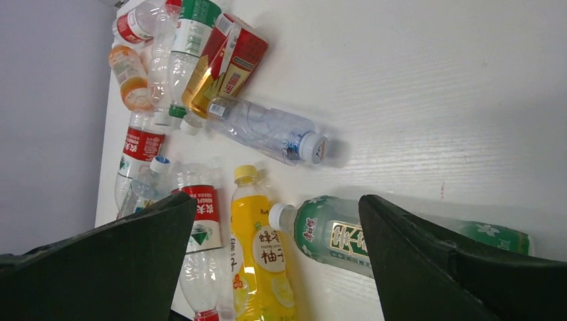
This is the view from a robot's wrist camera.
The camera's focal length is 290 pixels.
> In a mirrored, selfie-style preview of this shot, which way from the white cap seen at (313, 140) is the orange bottle seen at (124, 61): left or right?
right
> In this frame rotated by 180 degrees, is the yellow cap seen at (245, 170) to the left or right of the orange bottle seen at (124, 61)?
left
